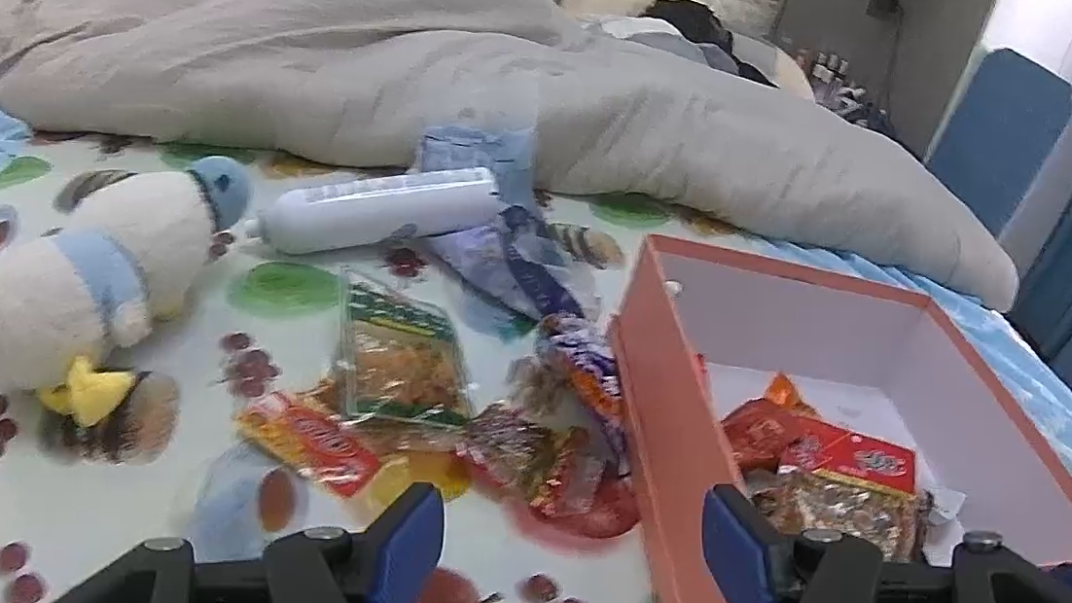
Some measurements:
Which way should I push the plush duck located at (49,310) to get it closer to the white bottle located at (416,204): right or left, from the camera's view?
right
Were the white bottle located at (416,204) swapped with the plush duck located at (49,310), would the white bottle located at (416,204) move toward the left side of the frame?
yes
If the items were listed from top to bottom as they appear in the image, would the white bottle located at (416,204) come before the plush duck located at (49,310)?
yes
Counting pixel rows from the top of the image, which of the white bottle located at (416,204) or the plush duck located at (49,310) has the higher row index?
the plush duck
